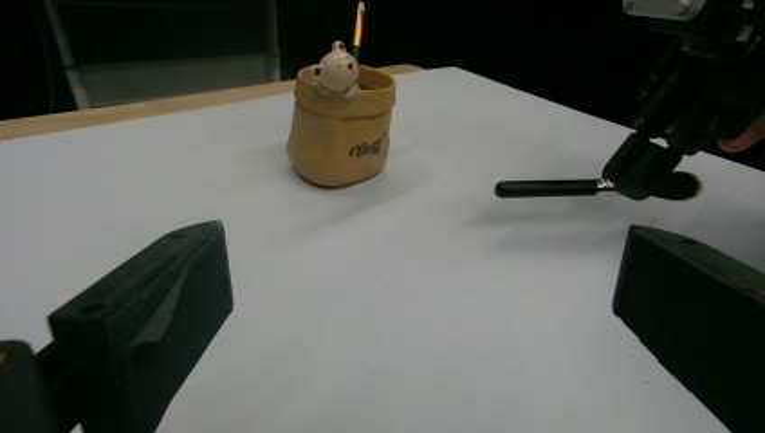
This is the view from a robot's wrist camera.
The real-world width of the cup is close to 0.073 m.
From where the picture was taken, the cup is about 0.283 m away.
